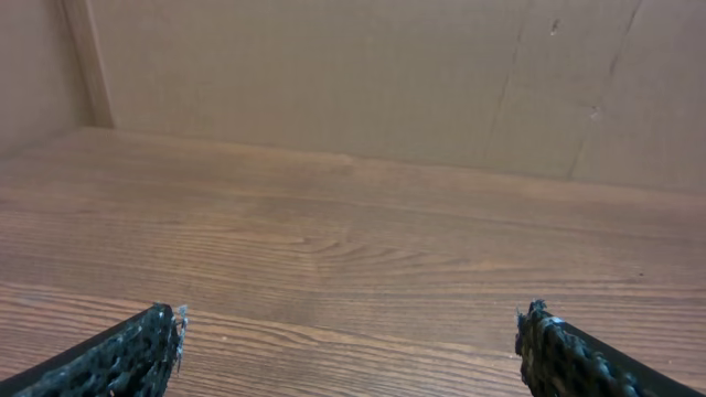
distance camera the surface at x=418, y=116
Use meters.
0.589 m

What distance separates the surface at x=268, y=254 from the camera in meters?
0.382 m

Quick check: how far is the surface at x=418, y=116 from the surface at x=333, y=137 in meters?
0.148 m

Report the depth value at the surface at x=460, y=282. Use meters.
0.363 m

